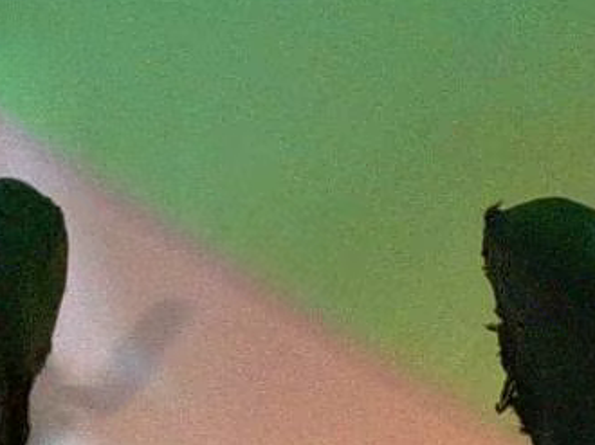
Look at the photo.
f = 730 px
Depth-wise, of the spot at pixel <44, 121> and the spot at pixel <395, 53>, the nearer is the spot at pixel <395, 53>.
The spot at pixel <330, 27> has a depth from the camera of 16.7 centimeters.
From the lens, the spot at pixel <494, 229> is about 10.0 centimeters away.
